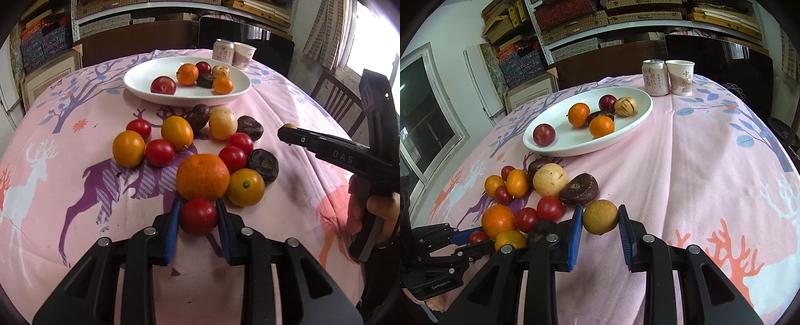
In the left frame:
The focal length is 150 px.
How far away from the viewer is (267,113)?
0.256 meters

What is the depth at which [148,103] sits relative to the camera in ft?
0.778

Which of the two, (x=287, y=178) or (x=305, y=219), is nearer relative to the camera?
(x=305, y=219)

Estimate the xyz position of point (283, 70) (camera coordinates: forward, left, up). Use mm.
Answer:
(1131, -847, 935)

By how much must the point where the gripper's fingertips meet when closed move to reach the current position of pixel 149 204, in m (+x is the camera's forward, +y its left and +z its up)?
(0.009, 0.046, -0.003)

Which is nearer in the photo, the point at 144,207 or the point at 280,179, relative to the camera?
the point at 144,207

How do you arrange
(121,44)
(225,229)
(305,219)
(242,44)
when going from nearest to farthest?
(225,229)
(305,219)
(242,44)
(121,44)

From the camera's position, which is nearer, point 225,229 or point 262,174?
point 225,229

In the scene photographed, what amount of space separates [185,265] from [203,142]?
141 mm

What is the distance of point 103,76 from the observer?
0.322m

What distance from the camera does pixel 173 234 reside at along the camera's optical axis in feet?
0.273

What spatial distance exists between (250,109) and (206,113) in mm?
122

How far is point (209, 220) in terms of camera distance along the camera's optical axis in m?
0.103

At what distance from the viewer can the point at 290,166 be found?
0.597ft

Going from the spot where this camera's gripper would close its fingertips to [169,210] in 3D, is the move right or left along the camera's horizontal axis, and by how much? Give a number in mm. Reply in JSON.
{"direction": "left", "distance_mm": 27}

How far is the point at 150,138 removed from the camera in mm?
188

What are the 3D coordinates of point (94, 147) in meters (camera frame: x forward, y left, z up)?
(0.172, 0.138, 0.023)

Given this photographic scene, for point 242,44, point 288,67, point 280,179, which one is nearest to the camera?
point 280,179

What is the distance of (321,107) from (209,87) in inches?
13.35

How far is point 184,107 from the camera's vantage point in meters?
0.236

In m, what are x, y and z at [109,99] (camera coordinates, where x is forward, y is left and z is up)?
(0.241, 0.167, 0.124)

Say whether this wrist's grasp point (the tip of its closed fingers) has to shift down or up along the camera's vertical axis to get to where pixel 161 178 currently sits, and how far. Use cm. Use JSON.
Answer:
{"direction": "up", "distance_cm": 2.1}

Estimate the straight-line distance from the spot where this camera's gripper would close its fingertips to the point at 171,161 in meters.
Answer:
0.062

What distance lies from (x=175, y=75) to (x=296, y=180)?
12.67 inches

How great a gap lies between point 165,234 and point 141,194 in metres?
0.077

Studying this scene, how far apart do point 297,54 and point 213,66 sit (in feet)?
4.773

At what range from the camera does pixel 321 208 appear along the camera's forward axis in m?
0.145
